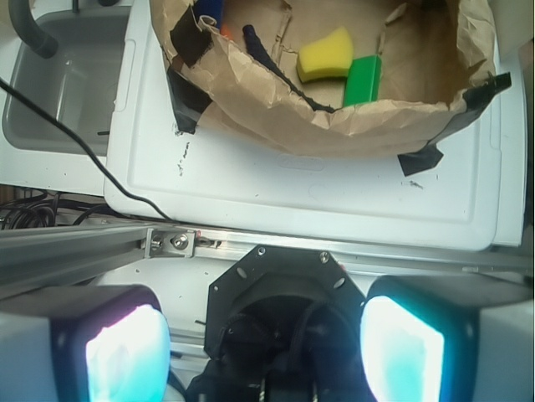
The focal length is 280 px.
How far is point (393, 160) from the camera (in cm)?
27.4
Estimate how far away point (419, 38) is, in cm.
26.9
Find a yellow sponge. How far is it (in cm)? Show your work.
Position in the image: (326, 58)
Edges: (298, 57), (353, 50)
Size in the image = √((353 - 298)² + (57 - 50)²) = 55 px
Actual size ≈ 5.3 cm
Depth = focal length · actual size / size in the image = 280 · 5.3 / 55 = 27.0 cm
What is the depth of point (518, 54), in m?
0.258
